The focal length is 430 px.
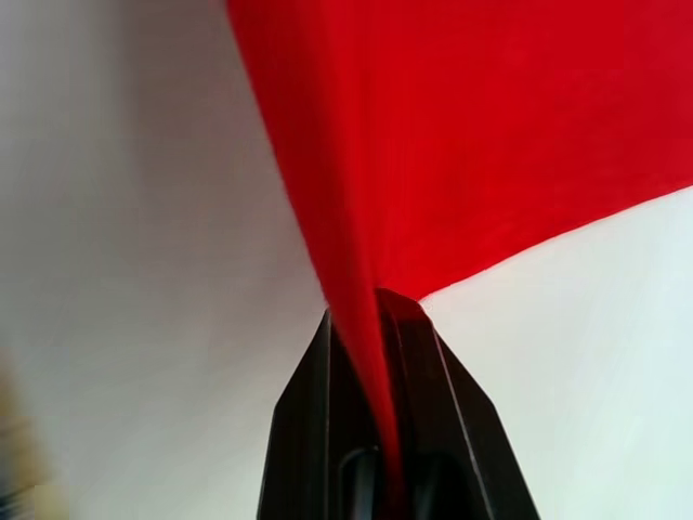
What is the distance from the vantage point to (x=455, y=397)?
0.063m

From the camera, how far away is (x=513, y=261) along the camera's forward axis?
0.120 meters

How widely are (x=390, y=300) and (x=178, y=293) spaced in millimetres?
52

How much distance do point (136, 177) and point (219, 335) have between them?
41 mm

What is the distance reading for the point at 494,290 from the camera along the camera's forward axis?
0.119 meters

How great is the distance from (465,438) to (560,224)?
87 millimetres

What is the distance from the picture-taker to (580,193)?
0.406ft

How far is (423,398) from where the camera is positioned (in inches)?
2.43

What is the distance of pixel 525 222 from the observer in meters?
0.120

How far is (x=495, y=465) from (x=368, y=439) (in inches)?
0.68

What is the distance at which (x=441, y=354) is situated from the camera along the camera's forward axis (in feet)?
0.223

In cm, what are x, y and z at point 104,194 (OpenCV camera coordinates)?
(-5.6, -1.4, 9.6)

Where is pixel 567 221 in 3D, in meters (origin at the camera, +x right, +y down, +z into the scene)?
(0.065, -0.010, 0.124)

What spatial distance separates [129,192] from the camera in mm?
97

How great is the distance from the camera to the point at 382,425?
0.198ft

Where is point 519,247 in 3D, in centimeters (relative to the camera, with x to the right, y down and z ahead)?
(4.9, -0.3, 12.0)
